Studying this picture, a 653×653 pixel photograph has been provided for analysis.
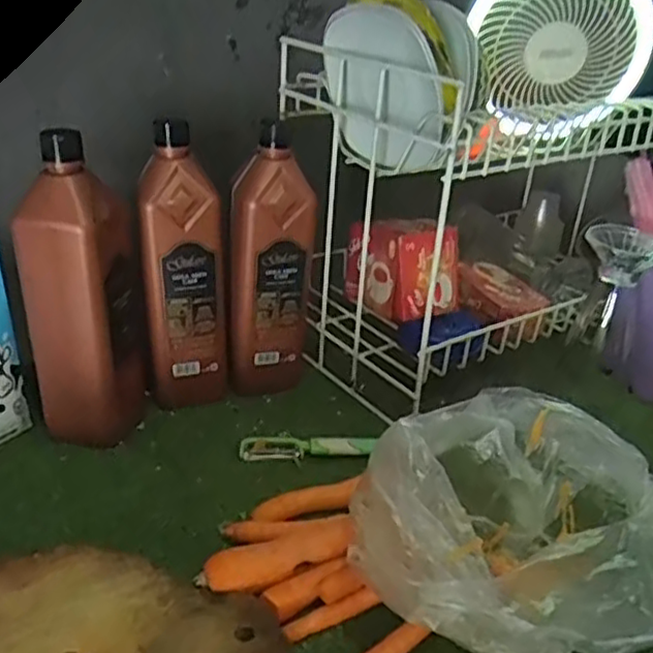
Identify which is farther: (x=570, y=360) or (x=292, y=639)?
(x=570, y=360)

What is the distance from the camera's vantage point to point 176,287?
620mm

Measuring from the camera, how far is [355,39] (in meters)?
0.595

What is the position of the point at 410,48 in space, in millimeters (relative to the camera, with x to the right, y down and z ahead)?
(66, -217, 545)

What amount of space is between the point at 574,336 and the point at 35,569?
55.2 centimetres

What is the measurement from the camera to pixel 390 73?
1.914 ft

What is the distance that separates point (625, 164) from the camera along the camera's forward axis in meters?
0.731

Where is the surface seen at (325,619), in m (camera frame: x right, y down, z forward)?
(0.000, 0.193, 0.456)

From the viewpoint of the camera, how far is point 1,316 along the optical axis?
583 millimetres

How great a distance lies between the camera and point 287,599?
45.1 centimetres

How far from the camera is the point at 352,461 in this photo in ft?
2.032

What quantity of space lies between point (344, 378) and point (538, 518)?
27.2 cm

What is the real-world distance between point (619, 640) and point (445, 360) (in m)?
0.309

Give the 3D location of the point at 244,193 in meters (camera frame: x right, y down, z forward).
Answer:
(-0.073, -0.118, 0.619)

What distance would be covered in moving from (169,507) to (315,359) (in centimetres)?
26.2

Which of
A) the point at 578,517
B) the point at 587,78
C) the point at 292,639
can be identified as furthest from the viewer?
the point at 587,78

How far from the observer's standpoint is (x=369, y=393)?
2.355ft

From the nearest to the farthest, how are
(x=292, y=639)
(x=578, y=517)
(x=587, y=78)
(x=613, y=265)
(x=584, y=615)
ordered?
(x=584, y=615) → (x=292, y=639) → (x=578, y=517) → (x=613, y=265) → (x=587, y=78)

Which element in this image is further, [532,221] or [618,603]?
[532,221]

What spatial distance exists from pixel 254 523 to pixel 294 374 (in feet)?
0.683

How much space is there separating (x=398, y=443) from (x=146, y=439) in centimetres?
26.7

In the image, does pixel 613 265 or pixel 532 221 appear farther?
pixel 532 221

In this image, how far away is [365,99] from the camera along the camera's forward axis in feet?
2.056
